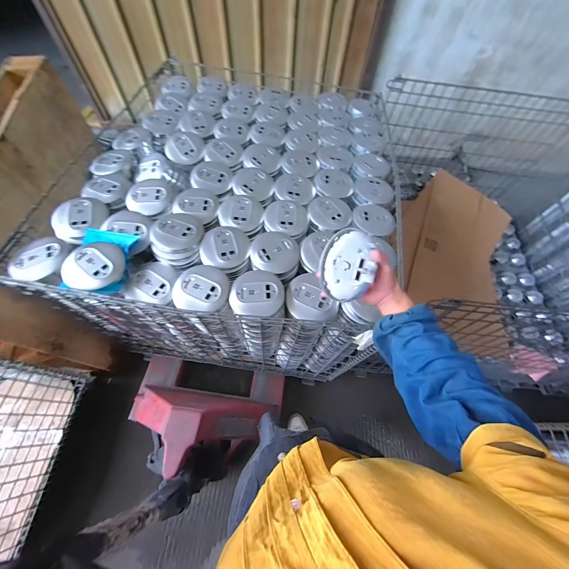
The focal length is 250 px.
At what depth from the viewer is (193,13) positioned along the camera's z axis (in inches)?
58.28

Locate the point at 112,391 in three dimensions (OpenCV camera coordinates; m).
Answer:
(-0.858, 0.533, 1.243)

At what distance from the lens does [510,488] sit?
0.211 m

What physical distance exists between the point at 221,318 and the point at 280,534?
0.434 meters

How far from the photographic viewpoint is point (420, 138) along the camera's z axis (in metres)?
1.436

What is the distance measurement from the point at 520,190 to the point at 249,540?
2.162m

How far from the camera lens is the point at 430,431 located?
385 mm

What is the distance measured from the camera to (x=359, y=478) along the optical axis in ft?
0.806

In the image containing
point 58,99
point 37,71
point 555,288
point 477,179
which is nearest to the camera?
point 37,71

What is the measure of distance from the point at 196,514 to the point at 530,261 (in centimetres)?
211.7

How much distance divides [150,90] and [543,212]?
2131mm

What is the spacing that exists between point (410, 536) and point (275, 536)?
4.53 inches

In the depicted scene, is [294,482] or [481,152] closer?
[294,482]

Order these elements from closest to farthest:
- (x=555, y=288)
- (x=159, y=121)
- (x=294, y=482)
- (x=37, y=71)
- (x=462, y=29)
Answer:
1. (x=294, y=482)
2. (x=159, y=121)
3. (x=37, y=71)
4. (x=555, y=288)
5. (x=462, y=29)

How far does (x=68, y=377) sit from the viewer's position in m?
1.082

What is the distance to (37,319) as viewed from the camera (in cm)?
93.7

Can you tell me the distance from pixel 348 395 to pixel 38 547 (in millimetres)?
1366

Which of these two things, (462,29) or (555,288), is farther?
(462,29)

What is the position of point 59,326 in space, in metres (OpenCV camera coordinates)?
(-0.929, 0.173, 1.029)

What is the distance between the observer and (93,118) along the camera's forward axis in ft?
6.880

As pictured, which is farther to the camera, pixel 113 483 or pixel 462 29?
pixel 462 29

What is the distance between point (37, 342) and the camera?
894mm

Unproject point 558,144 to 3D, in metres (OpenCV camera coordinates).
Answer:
(1.424, -0.728, 1.292)
